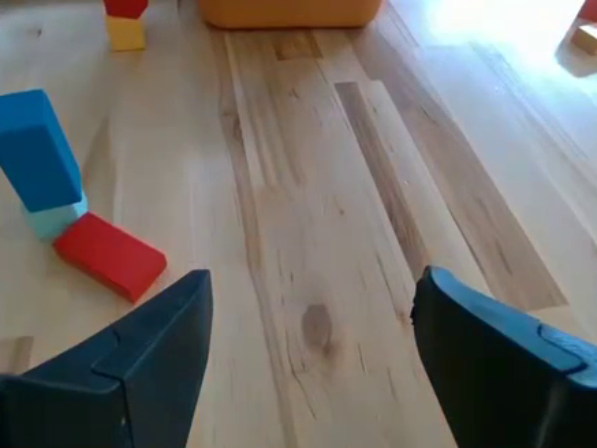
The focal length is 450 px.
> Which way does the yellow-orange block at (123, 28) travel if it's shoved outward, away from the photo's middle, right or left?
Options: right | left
left
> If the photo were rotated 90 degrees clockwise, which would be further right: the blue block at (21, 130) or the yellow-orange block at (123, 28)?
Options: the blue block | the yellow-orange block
the yellow-orange block
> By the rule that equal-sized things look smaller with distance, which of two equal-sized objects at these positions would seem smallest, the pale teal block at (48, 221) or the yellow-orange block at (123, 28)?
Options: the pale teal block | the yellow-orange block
the yellow-orange block
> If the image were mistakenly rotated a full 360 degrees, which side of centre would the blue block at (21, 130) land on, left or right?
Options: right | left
left
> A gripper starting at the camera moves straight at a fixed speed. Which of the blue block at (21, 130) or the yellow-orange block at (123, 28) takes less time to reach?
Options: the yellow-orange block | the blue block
the blue block
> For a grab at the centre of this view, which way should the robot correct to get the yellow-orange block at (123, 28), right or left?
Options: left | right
left
